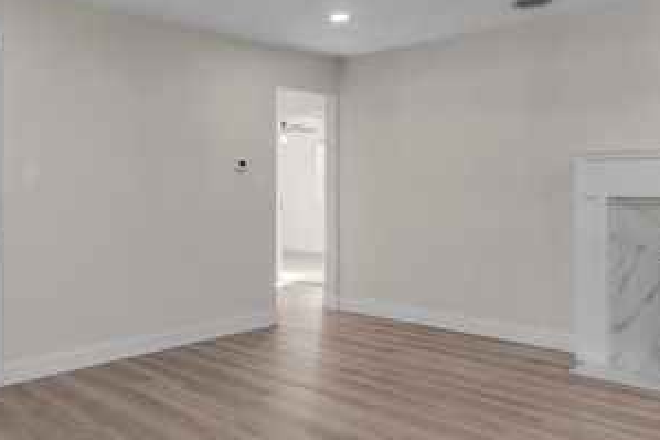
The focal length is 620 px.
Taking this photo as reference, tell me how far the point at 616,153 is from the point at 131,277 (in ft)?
11.0

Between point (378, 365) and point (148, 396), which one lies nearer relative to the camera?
point (148, 396)

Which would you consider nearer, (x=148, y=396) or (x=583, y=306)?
(x=148, y=396)

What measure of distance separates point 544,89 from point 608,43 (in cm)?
51

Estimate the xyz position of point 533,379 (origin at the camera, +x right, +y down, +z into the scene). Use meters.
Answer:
(1.21, 0.97, 4.27)

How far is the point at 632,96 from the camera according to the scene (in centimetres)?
464

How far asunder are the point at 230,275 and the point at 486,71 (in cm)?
265

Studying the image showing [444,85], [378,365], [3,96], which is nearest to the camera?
[3,96]

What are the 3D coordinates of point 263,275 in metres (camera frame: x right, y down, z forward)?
(-0.61, 0.47, 5.43)

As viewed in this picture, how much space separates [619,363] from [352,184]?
8.40 ft

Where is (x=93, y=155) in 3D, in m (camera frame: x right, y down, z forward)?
(-1.63, -0.44, 4.01)

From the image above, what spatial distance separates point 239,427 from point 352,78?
12.4 ft

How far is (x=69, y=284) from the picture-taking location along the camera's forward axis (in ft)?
12.8

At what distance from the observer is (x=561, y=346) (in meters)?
5.02

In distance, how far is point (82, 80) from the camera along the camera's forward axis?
12.8ft

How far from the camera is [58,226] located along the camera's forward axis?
3.82 meters

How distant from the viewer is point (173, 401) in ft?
11.5

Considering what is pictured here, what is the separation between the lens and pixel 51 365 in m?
3.82

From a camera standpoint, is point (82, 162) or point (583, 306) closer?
point (82, 162)

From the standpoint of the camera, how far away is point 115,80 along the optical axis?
4.12m

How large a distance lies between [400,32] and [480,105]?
0.88 metres

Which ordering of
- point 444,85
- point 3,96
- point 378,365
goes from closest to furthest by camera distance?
point 3,96
point 378,365
point 444,85

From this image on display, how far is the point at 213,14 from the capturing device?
4321mm
